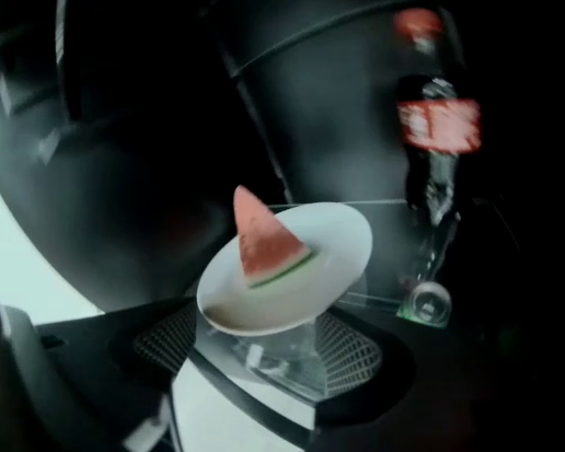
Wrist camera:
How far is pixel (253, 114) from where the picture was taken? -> It's about 21.9 centimeters away.
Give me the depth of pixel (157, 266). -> 13.1 centimeters from the camera.
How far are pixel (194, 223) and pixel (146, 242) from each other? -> It comes to 5.4 centimeters.
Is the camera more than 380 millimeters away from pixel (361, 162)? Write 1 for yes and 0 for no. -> 0
